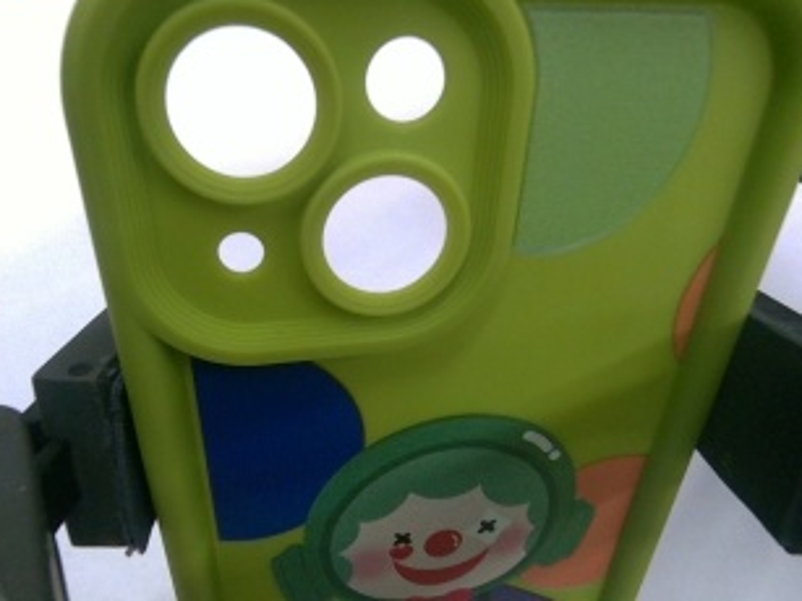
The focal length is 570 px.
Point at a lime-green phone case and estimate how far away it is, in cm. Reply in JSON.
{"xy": [419, 416], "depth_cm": 7.1}
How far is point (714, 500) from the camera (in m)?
0.242
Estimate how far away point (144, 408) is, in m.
0.066
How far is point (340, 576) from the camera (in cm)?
8.6
